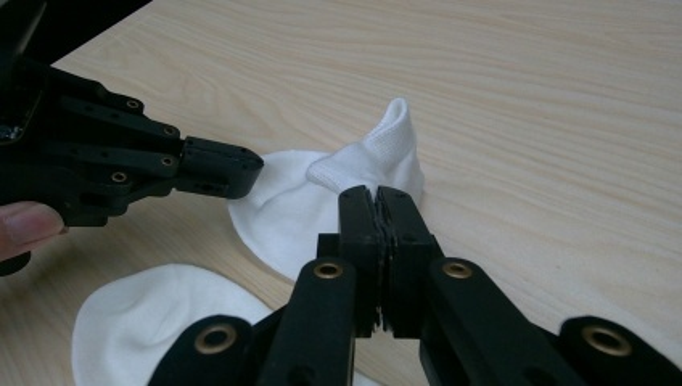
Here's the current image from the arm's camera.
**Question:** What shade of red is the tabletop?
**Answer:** The tabletop isn't red; it is a pale beige wood grain.

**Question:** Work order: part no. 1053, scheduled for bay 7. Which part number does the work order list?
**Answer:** Part no. 1053

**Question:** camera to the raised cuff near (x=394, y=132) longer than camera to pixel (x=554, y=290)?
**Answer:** No.

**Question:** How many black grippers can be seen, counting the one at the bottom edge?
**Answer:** There are two black grippers.

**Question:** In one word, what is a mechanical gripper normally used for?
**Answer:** Grasping

